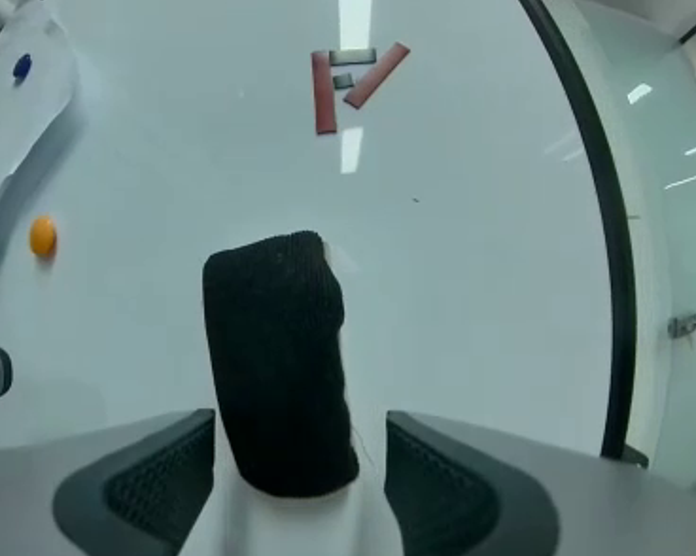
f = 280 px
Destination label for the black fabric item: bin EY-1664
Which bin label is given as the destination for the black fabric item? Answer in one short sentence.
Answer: It should go in bin EY-1664.
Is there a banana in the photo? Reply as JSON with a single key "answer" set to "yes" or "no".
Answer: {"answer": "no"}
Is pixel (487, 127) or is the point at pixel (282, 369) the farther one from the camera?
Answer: pixel (487, 127)
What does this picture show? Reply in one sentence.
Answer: A gripper with two dark jaws is at a folded black fabric item on a glossy white surface, with red and grey strips, a small orange object and part of a white sheet around it.
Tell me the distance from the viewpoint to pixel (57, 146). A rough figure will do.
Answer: 138 millimeters
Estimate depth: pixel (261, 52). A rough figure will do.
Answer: 141 millimeters
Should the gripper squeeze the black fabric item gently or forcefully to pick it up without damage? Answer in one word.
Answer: Gently
